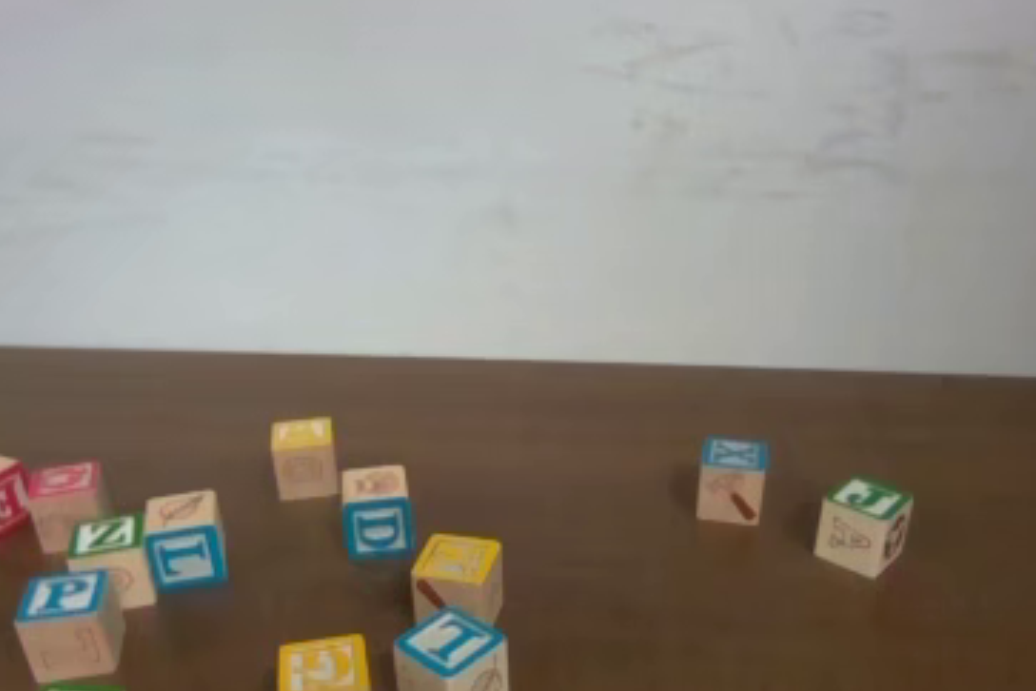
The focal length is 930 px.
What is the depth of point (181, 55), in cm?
58.3
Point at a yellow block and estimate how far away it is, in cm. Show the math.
Location: (323, 663)
Opposite edges: (278, 674), (363, 663)
Size in the image = sqrt((363 - 278)^2 + (674 - 663)^2) = 86 px
Real size: about 3.0 cm
Depth = focal length * real size / size in the image = 930 * 3.0 / 86 = 32.4 cm
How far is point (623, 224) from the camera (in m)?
0.606
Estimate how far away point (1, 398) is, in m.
0.618
